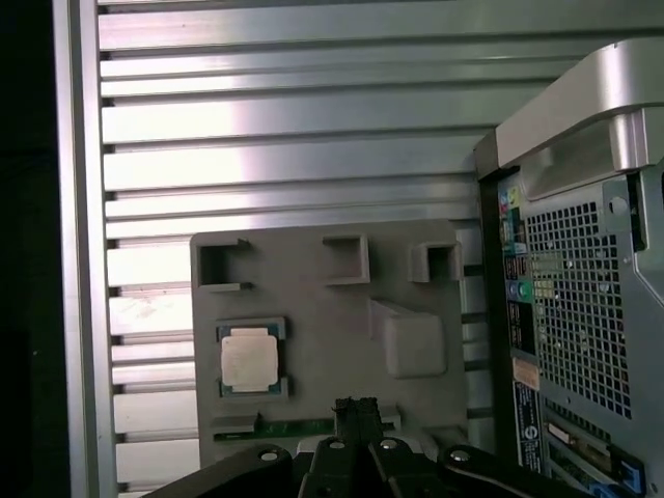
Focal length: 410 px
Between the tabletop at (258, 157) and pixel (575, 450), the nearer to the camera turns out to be pixel (575, 450).
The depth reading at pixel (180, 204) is 13.5 in.
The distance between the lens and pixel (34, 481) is 44.8 in.
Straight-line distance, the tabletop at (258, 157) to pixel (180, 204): 3.0 in.
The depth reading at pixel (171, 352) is 13.3 in.
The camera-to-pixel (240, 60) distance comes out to 13.7 in.
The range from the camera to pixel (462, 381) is 13.2 in.
